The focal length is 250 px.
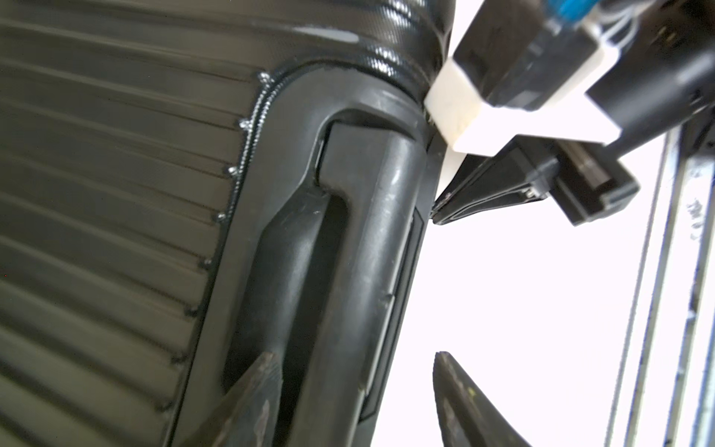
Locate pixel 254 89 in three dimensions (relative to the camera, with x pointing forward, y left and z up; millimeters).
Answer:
(103, 42, 51)

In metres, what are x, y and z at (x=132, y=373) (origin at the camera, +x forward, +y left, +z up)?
(0.114, 0.102, -0.065)

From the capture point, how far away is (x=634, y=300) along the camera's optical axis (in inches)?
10.03

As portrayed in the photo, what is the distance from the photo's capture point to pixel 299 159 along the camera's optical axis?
0.324ft

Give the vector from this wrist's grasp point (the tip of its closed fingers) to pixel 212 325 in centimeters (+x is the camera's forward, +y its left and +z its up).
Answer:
(0.8, 5.9, 1.0)

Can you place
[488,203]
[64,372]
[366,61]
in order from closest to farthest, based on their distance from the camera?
[366,61] → [64,372] → [488,203]

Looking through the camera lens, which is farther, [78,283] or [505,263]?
[505,263]

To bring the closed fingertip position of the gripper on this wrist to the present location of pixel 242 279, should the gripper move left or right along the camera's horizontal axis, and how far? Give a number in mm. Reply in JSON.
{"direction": "left", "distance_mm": 46}

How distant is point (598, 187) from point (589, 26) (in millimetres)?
84

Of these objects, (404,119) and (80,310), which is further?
(80,310)

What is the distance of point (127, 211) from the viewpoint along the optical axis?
4.67 inches

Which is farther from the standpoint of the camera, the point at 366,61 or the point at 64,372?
the point at 64,372

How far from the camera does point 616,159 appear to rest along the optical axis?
0.126m

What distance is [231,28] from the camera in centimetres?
10.7

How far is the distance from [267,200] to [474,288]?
0.264 m

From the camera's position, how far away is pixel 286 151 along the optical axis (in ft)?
0.326

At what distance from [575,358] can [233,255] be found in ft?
1.128

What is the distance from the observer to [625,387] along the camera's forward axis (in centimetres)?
25.1

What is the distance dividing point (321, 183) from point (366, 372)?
75mm

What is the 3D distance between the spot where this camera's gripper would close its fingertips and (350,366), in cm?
0.5

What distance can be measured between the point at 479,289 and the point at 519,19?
260mm

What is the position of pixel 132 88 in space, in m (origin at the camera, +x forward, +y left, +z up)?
(0.119, 0.107, 0.060)

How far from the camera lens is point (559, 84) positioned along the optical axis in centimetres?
9.0

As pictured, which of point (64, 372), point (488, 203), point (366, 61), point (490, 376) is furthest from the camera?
point (490, 376)

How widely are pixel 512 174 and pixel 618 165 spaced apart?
0.151 ft

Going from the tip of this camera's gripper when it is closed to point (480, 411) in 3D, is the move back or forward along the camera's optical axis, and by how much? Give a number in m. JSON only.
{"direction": "back", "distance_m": 0.031}

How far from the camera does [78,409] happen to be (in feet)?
0.384
